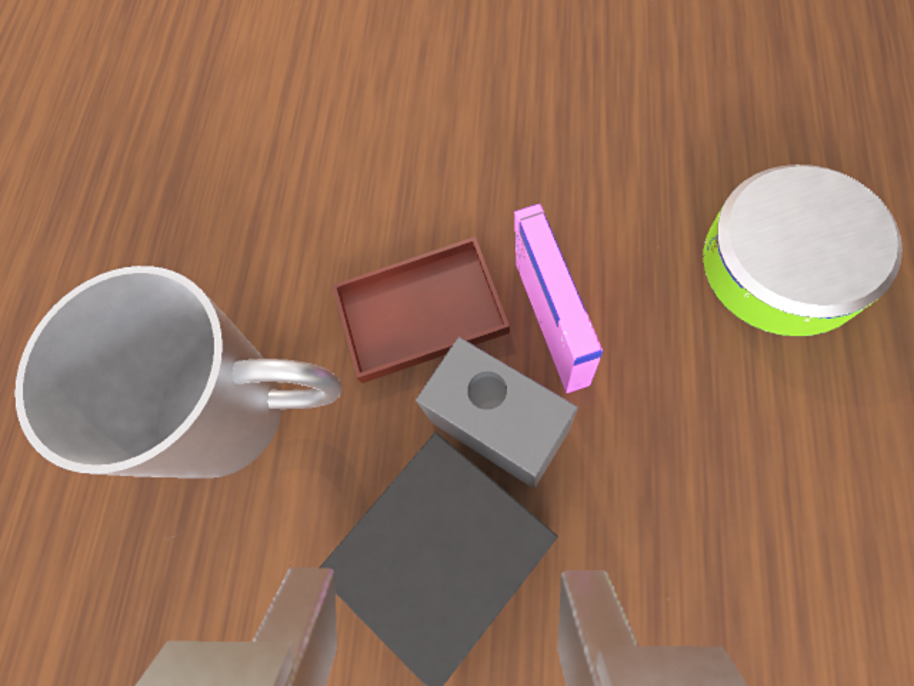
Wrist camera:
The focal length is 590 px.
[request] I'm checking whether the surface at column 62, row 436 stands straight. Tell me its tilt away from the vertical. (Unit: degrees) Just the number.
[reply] 5
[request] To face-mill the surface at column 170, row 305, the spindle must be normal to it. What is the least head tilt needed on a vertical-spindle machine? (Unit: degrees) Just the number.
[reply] 85
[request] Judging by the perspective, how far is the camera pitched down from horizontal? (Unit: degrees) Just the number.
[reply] 70
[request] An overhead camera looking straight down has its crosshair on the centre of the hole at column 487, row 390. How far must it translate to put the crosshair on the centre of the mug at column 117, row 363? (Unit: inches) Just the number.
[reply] 6
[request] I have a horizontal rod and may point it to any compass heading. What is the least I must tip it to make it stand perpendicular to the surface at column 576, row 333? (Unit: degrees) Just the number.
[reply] 90
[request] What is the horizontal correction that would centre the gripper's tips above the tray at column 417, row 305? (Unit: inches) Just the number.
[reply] 6
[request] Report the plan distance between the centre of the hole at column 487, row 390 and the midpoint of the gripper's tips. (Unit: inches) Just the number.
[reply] 3
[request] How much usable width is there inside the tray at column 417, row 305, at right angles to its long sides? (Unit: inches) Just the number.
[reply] 2
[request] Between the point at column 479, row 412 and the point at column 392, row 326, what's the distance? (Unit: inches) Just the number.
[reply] 4
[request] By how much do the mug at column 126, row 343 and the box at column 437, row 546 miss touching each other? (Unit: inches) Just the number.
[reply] 2
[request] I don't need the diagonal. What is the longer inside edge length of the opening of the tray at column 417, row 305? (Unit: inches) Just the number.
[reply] 3
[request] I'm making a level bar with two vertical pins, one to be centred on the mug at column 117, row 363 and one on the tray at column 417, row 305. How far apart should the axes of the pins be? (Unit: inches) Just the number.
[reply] 5
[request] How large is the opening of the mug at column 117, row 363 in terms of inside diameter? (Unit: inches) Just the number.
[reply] 3
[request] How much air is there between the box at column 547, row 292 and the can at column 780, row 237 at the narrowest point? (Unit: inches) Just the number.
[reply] 3
